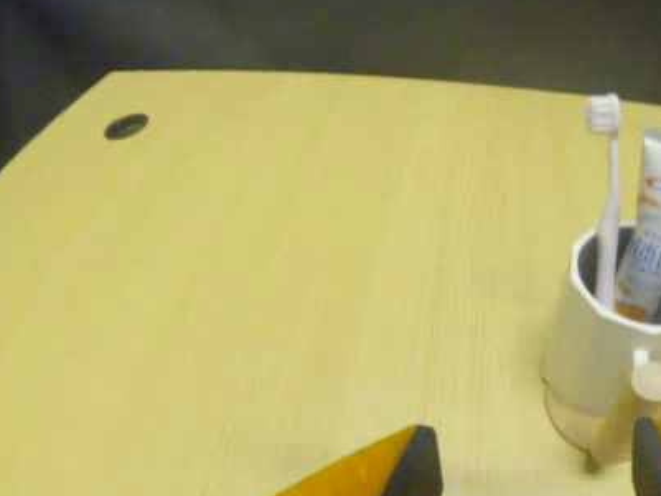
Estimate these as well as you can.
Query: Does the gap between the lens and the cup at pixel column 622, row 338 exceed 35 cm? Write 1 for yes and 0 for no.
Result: 0
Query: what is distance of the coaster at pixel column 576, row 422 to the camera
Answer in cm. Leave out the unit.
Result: 27.7
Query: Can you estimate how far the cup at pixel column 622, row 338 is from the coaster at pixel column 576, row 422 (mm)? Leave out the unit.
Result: 99
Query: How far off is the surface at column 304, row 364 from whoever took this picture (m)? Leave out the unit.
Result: 0.358
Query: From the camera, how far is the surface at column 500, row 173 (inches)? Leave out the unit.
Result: 19.6
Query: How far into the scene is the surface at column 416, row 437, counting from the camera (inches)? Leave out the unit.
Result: 5.7
